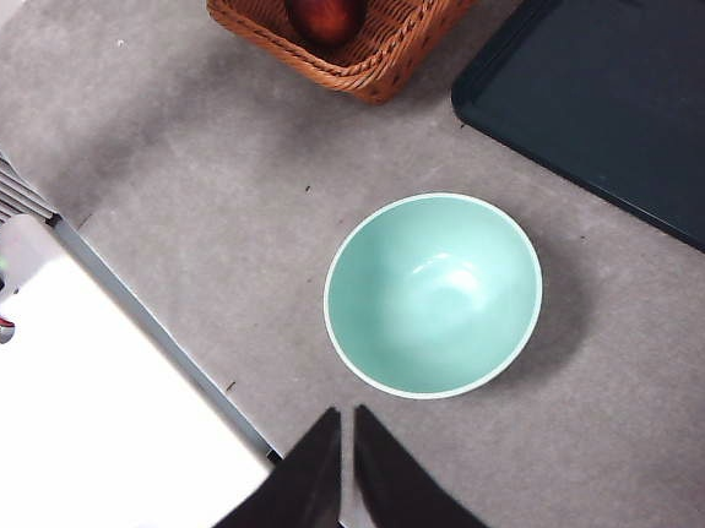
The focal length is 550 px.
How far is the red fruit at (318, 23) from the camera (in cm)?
42.4
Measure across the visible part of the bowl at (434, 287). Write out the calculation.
Real size ≈ 11.7 cm
Edges: (324, 296), (541, 296)
Apparent size = 541 - 324 = 217 px
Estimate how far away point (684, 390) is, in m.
0.294
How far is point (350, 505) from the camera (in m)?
0.330
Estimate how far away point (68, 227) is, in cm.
49.7
